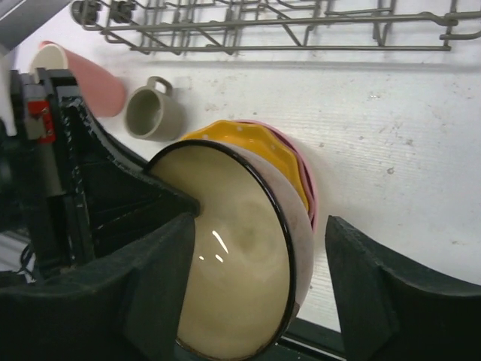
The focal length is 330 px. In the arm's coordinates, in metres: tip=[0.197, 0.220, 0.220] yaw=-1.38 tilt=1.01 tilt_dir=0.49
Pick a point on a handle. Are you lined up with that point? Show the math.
Handle: pixel (167, 84)
Where the gripper would land if it went straight down: (348, 210)
Gap right in the picture ≈ -0.233 m
Gap up in the picture ≈ 0.166 m
Picture right, in the arm's axes = (cos(yaw), sin(yaw)) = (cos(-1.38), sin(-1.38)) = (0.190, -0.982)
Picture up, in the arm's axes = (-sin(yaw), cos(yaw)) = (0.982, 0.190)
Move = gap right * picture right + gap up * picture up = -0.233 * (0.190, -0.982) + 0.166 * (0.982, 0.190) = (0.119, 0.260) m
Target = tip + move = (0.197, 0.220) + (0.119, 0.260) = (0.316, 0.480) m
Length of the move = sqrt(0.119^2 + 0.260^2) = 0.286 m
Lined up (within 0.02 m)? 0.286 >= 0.02, so no
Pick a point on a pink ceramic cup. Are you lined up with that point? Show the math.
Pink ceramic cup: pixel (93, 86)
Where the gripper would land if it went straight down: (348, 210)
Gap right in the picture ≈ -0.328 m
Gap up in the picture ≈ 0.165 m
Picture right, in the arm's axes = (cos(yaw), sin(yaw)) = (cos(-1.38), sin(-1.38)) = (0.190, -0.982)
Picture up, in the arm's axes = (-sin(yaw), cos(yaw)) = (0.982, 0.190)
Move = gap right * picture right + gap up * picture up = -0.328 * (0.190, -0.982) + 0.165 * (0.982, 0.190) = (0.100, 0.353) m
Target = tip + move = (0.197, 0.220) + (0.100, 0.353) = (0.297, 0.573) m
Length of the move = sqrt(0.100^2 + 0.353^2) = 0.367 m
Lined up (within 0.02 m)? 0.367 >= 0.02, so no
